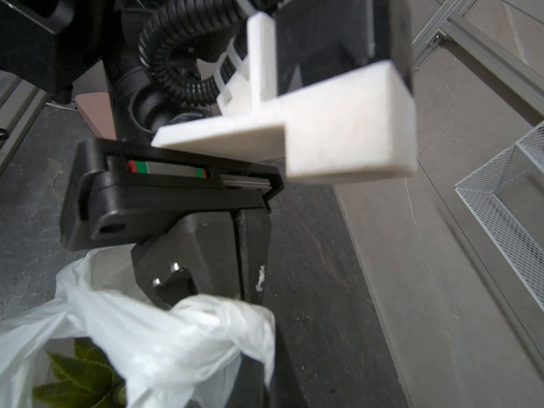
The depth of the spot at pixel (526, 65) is 0.359 meters.
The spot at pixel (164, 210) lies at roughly 0.081 meters from the camera.
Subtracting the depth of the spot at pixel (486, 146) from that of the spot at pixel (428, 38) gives 0.091 meters.
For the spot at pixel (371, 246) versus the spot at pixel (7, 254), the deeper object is the spot at pixel (371, 246).
